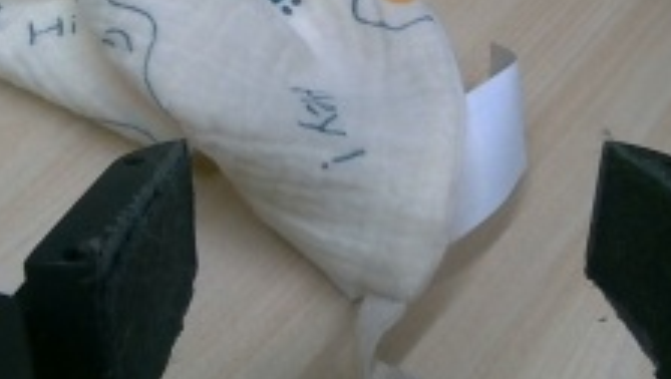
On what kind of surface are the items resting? The items are resting on a light-coloured surface with a wood-grain appearance.
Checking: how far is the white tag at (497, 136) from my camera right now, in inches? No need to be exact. 6in
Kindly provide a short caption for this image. Gripper above a marked cream cloth
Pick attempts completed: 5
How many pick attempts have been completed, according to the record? 5 pick attempts
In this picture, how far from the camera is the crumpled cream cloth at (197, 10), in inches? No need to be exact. 6in
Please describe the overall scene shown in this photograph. A cream-coloured fabric item with dark handwritten-style markings lies between two black gripper fingers. A curved white piece of material projects from behind its right edge, and a narrow strip of fabric extends from its lower end. Everything rests on a pale wood-grain surface.
